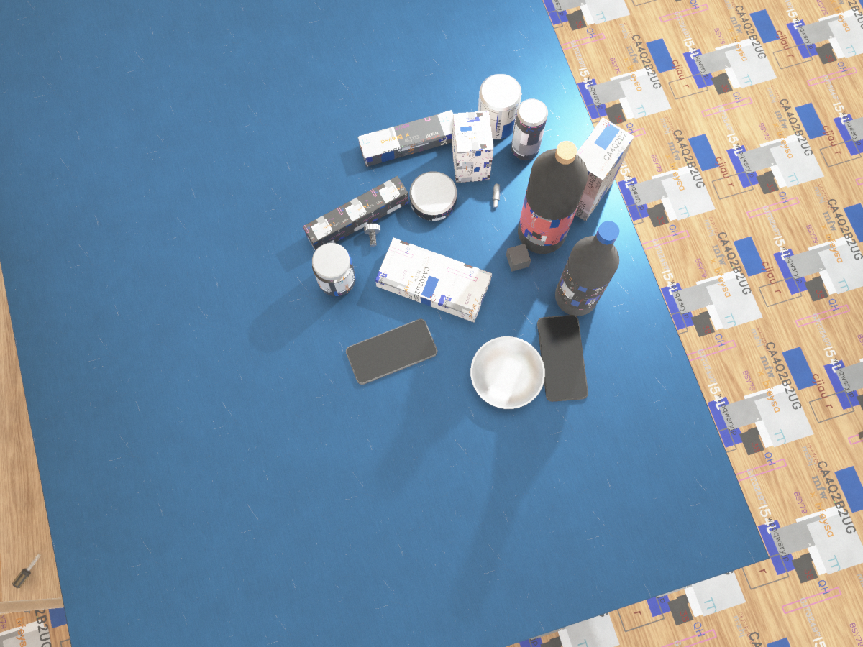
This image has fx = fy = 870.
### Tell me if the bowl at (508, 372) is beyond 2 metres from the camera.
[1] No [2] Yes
1

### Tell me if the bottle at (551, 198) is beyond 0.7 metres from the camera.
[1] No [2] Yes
2

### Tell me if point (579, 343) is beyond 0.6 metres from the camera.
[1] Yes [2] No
1

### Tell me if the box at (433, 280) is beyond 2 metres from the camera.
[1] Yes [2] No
2

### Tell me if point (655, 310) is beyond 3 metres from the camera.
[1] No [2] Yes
1

